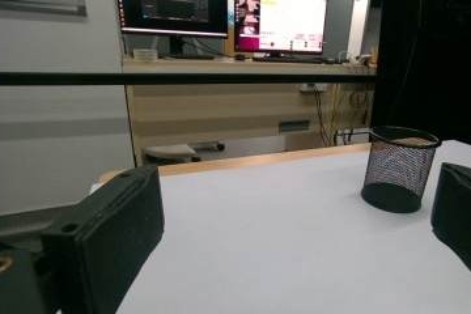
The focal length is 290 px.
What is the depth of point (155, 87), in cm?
136.4
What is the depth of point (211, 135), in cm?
157.8
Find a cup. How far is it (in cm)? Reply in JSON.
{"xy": [401, 169], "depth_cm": 36.2}
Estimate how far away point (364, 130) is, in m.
1.94
